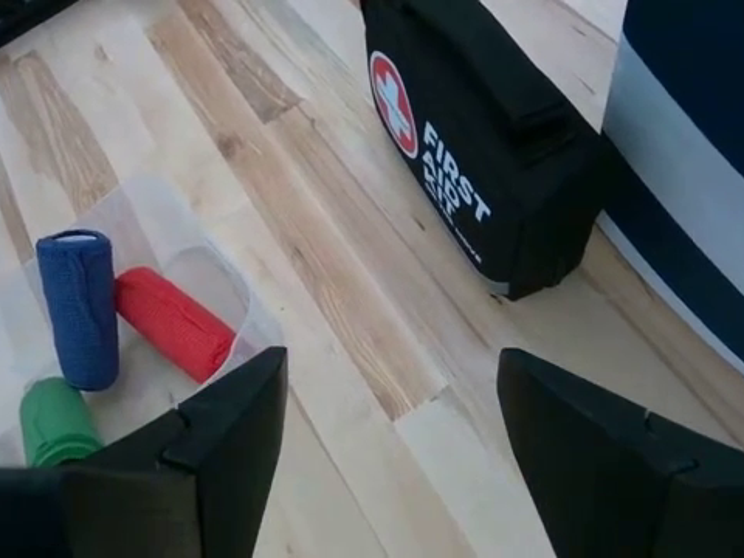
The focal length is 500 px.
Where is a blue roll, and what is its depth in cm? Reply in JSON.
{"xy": [75, 250], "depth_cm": 29.9}
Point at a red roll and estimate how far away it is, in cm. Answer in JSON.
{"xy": [175, 323], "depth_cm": 32.3}
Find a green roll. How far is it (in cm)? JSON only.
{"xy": [61, 439], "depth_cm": 26.3}
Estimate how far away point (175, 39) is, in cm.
48.8
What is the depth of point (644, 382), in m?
0.297
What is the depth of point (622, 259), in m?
0.326
